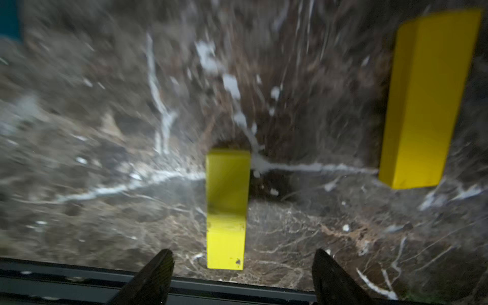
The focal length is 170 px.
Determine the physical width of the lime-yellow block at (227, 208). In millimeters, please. 28 mm wide.
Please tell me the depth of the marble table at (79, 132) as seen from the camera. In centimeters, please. Roughly 11.9 cm from the viewpoint.
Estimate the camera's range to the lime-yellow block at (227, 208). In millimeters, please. I'd say 119 mm.
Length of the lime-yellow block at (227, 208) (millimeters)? It's about 90 mm long.
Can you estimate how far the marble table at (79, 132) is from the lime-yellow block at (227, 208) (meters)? About 0.115 m, straight-line.
